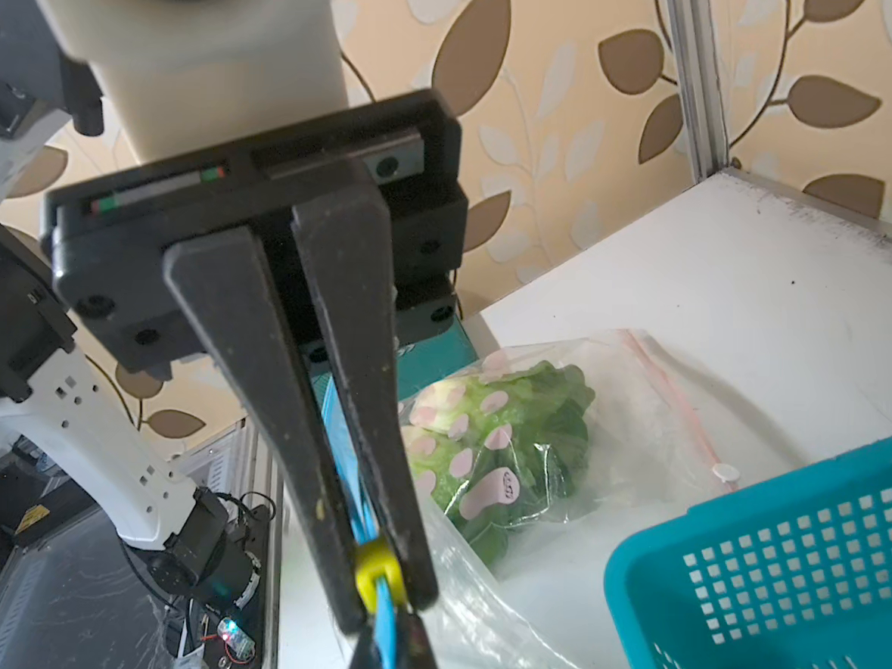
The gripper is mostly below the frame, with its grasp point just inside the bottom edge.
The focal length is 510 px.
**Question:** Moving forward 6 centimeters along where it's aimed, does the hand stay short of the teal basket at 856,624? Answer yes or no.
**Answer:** yes

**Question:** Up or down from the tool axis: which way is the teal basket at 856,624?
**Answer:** down

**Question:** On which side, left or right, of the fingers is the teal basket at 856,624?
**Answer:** right

